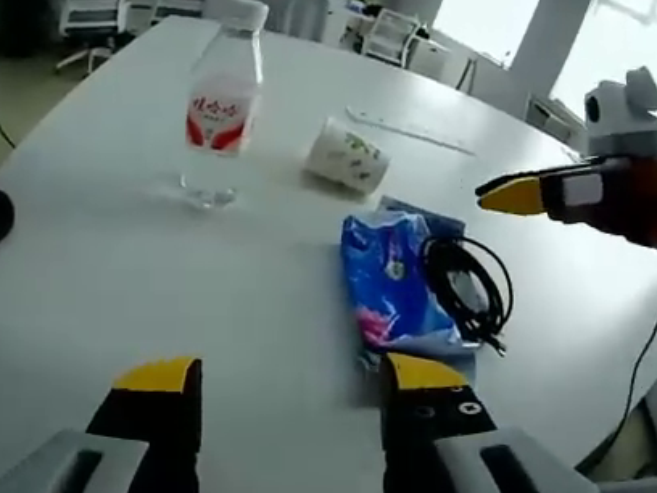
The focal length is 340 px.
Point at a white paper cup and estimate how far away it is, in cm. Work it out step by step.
Position in the image: (347, 155)
Edge pixels: (314, 141), (383, 176)
Size in the image = √((383 − 314)² + (176 − 141)²) = 77 px
Actual size ≈ 8.0 cm
Depth = focal length × actual size ÷ size in the image = 340 × 8.0 ÷ 77 = 35.3 cm
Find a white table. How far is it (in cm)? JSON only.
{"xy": [89, 311], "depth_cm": 18.5}
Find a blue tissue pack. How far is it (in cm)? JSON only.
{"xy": [392, 271], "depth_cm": 26.9}
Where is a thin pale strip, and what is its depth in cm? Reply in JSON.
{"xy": [411, 129], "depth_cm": 59.5}
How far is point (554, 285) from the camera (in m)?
0.346
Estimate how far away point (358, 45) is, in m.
3.162
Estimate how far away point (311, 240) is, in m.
0.295
